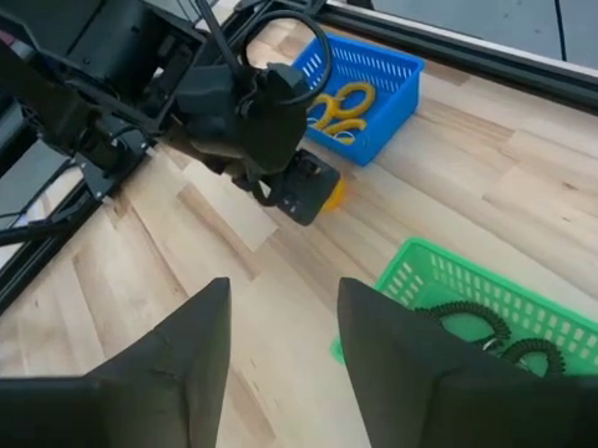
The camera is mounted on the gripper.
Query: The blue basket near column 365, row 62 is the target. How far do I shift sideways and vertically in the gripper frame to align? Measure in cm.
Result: right 11.8 cm, up 6.9 cm
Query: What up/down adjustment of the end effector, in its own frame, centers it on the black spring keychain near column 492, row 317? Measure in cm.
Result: down 11.5 cm
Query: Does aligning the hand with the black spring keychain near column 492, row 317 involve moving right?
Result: yep
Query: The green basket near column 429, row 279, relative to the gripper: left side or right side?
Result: right
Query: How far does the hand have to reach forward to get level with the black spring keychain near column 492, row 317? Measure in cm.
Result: approx. 16.2 cm
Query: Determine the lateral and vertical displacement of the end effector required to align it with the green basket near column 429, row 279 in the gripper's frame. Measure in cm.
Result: right 13.9 cm, down 10.4 cm
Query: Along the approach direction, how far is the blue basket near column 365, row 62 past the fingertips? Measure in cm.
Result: approx. 38.9 cm
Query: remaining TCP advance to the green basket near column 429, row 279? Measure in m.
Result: approx. 0.204 m
